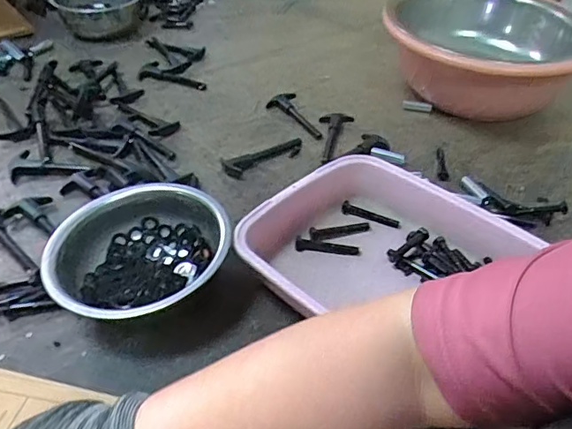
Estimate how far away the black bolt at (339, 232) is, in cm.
59.5
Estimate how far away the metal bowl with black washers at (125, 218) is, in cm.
50.2
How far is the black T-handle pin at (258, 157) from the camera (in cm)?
72.1
